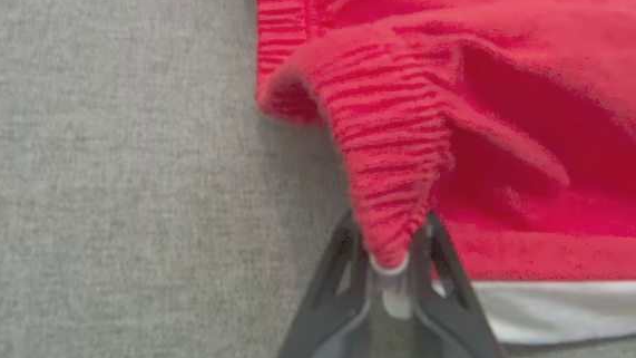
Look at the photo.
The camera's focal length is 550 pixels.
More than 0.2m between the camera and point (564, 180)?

No.

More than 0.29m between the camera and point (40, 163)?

No.

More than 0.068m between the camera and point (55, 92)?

Yes.

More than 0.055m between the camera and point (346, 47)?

Yes.

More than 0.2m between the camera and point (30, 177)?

No.

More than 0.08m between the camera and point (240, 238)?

Yes.

